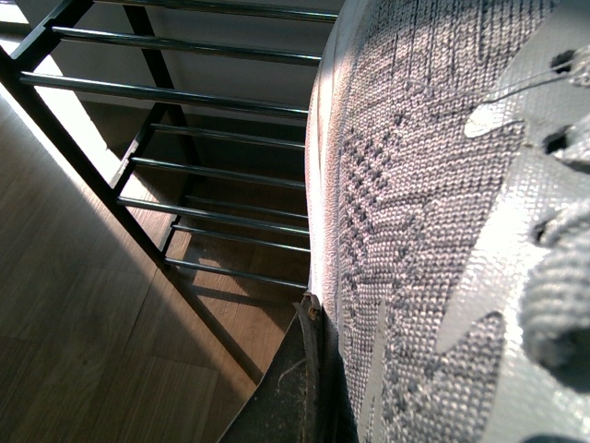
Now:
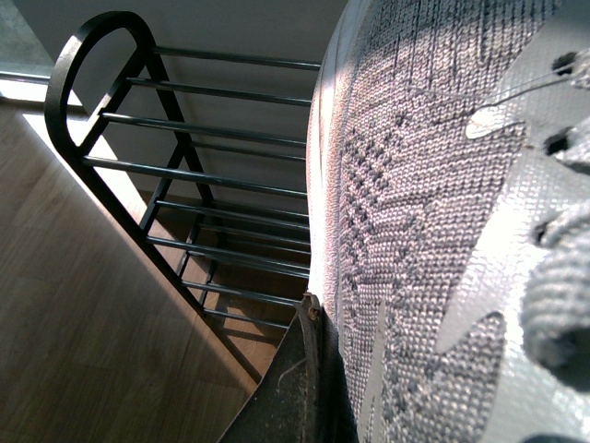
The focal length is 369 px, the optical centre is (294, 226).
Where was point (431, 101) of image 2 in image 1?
moved
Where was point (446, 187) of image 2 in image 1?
moved
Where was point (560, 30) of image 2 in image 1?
moved
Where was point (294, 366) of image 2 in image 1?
on the gripper
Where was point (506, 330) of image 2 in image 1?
on the gripper
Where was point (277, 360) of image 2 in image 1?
on the gripper
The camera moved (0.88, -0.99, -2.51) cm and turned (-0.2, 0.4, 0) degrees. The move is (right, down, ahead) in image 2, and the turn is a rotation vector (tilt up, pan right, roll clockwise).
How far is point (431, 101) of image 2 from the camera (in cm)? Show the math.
Match in image 1: it moved, so can't triangulate
Depth by eye ~ 7.6 cm
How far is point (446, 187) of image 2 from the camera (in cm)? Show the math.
Match in image 1: it moved, so can't triangulate
Depth by eye ~ 6.8 cm
